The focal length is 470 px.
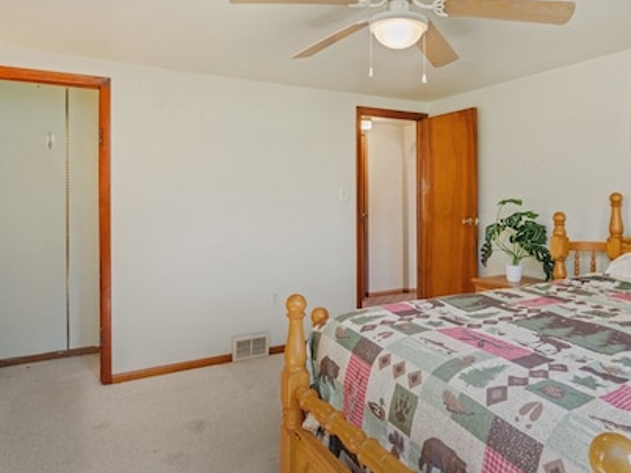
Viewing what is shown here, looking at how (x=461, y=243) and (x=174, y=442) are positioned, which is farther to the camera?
(x=461, y=243)

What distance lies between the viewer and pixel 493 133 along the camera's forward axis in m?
3.96

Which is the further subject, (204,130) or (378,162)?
(378,162)

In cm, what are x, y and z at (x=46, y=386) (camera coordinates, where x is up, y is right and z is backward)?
(-103, -184, -354)

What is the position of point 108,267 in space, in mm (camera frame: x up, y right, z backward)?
(-209, -1452, -3562)

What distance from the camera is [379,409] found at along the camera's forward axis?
148 centimetres

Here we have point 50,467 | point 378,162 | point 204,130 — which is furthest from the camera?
point 378,162

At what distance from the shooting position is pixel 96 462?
251 cm

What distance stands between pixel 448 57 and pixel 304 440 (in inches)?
72.6

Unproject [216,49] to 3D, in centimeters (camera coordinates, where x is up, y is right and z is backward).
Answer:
(122, -62, -309)

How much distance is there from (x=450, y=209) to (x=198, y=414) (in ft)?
8.95

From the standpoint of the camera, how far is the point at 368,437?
145cm

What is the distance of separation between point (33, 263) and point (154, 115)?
1.61m

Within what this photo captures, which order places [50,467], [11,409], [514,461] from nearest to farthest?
[514,461], [50,467], [11,409]

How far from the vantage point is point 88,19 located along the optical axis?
2.64m

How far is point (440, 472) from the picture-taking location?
122cm

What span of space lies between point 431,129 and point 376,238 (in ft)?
6.57

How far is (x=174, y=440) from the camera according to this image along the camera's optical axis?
8.83 feet

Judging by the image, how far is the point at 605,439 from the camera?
2.24 ft

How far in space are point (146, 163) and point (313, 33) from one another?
1.65m

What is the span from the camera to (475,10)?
173cm

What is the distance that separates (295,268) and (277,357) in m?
0.76

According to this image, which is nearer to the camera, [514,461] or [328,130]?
[514,461]
